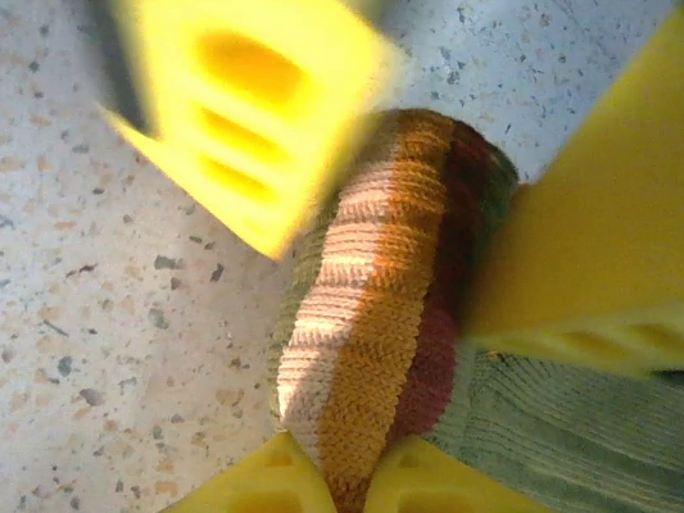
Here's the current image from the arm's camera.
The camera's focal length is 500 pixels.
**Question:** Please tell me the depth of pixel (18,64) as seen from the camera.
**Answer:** approximately 3.8 inches

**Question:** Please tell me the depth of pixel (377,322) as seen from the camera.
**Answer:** approximately 3.4 inches

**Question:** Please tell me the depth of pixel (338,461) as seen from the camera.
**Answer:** approximately 3.0 inches

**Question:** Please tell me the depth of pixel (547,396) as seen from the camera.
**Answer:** approximately 5.3 inches

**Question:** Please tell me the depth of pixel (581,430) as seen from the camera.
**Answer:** approximately 5.5 inches

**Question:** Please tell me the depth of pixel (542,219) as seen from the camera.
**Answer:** approximately 3.2 inches

